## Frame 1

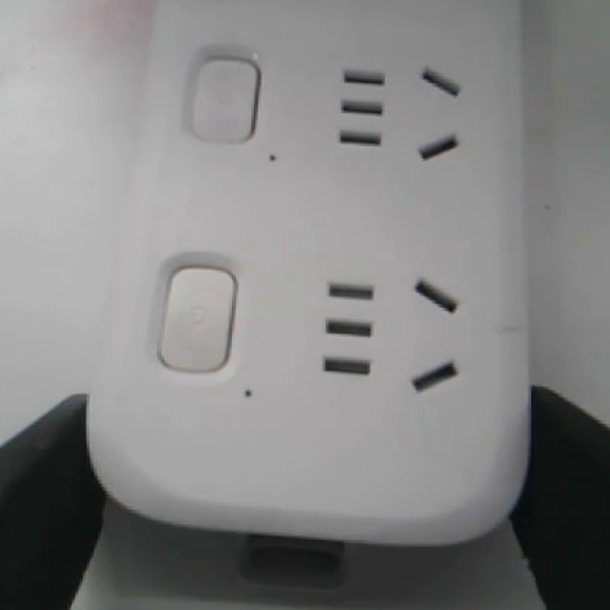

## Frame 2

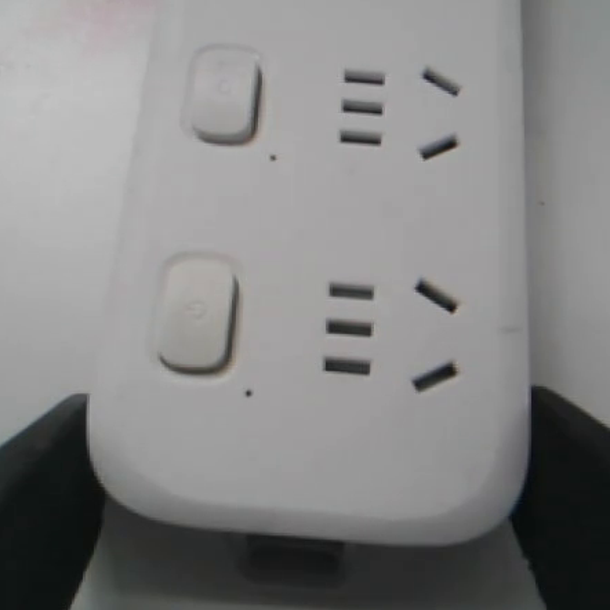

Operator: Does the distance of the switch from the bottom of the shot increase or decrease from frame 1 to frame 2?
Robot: Increase.
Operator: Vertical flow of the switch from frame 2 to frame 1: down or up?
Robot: Down.
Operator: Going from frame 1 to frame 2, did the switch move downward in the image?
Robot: No.
